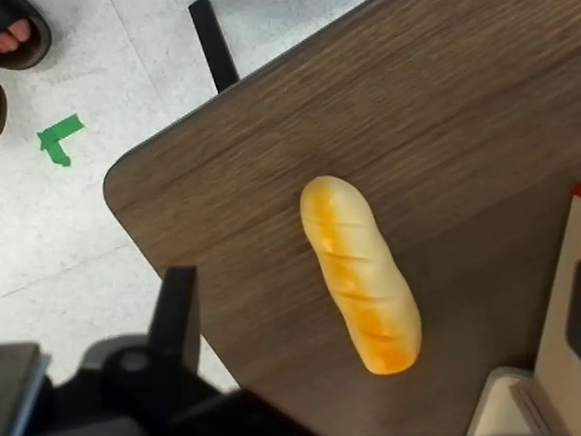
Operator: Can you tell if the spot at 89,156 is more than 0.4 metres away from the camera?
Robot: Yes
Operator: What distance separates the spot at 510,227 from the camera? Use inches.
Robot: 12.2 inches
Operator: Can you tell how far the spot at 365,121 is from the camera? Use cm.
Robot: 30.0 centimetres
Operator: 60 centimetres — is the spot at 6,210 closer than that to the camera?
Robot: No
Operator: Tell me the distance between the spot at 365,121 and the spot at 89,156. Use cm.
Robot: 81.1 centimetres
